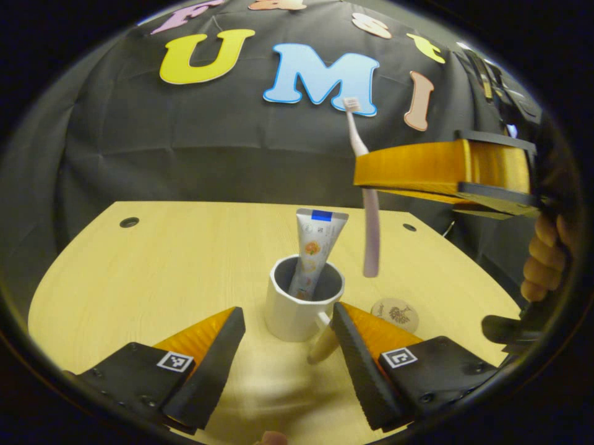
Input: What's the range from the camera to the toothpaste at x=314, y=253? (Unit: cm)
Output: 19.8 cm
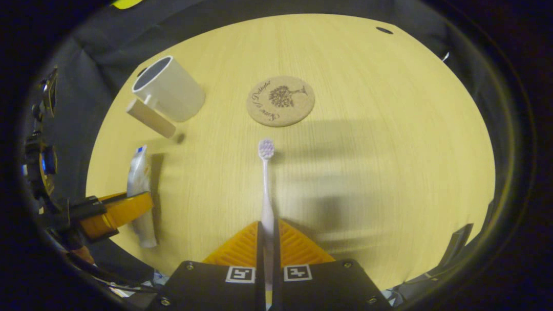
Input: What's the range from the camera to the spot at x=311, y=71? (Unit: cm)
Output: 21.5 cm
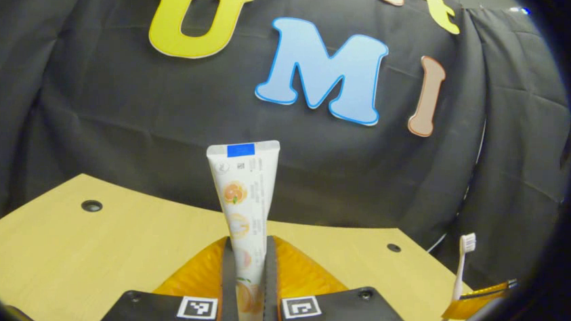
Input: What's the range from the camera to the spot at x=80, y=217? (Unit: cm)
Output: 31.0 cm
